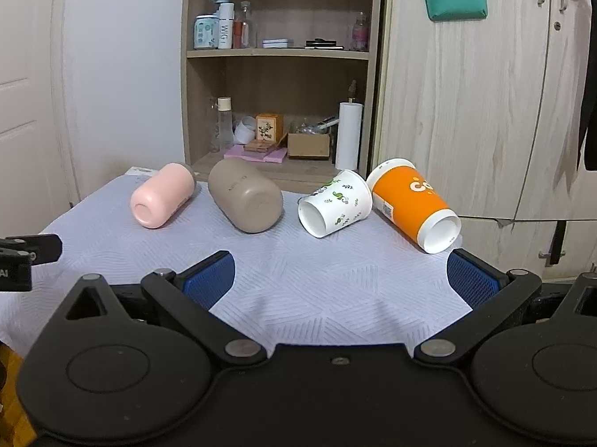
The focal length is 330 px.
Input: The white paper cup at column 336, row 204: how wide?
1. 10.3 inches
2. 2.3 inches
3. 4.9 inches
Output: 2.
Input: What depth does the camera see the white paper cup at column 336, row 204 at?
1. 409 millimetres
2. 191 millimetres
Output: 1.
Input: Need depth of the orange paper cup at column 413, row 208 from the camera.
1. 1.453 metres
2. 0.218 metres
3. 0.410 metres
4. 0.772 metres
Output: 3.
